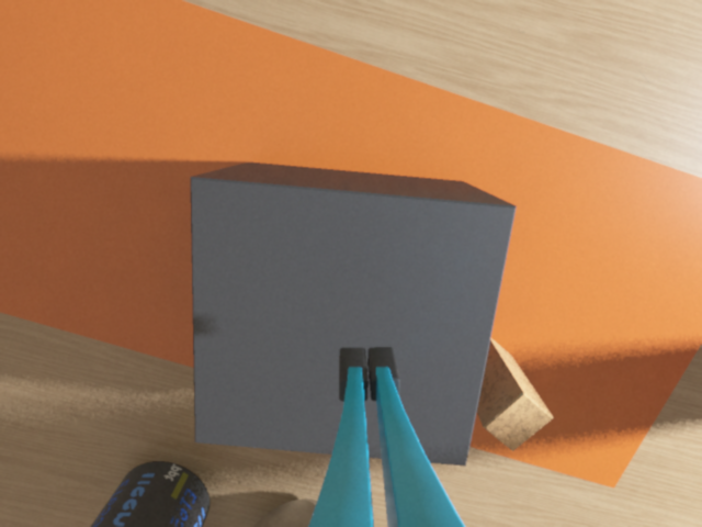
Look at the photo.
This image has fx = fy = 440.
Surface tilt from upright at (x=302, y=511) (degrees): 0
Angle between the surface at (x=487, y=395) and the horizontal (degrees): 90
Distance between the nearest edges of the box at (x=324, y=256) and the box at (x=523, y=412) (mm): 14
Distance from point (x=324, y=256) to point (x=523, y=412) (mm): 133
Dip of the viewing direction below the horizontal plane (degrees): 73
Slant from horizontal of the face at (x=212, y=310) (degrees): 0
